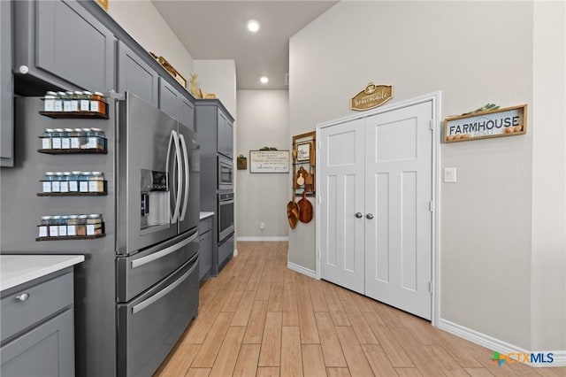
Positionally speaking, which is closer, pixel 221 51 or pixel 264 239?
pixel 221 51

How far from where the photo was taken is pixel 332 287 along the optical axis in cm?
325

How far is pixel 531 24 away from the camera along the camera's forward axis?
1827 mm

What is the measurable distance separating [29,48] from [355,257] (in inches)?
122

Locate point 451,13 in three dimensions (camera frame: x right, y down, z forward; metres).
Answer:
(1.40, -1.45, 2.21)

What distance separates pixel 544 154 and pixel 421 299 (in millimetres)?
1488

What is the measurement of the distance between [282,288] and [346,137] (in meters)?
1.97

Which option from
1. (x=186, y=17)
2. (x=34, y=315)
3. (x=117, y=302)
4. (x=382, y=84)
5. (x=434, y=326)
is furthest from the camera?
(x=186, y=17)

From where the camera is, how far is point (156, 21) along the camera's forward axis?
3.33 m

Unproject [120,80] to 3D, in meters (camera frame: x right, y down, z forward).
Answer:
(-1.26, -0.83, 2.06)

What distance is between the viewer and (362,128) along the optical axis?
9.82 ft

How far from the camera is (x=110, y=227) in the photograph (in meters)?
1.40

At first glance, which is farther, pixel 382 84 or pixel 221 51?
pixel 221 51

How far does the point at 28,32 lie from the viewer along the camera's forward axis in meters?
1.33

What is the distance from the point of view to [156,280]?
167 centimetres

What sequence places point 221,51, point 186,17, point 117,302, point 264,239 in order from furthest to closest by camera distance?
point 264,239 → point 221,51 → point 186,17 → point 117,302

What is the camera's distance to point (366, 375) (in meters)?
1.72

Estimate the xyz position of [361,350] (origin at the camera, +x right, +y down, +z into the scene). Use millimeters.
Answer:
(582, 1207, 1980)

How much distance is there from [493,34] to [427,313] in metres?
2.33

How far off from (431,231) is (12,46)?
3.05m

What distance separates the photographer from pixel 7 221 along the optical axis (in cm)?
133

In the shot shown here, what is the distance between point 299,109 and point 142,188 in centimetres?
275

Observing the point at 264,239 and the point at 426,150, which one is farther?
the point at 264,239
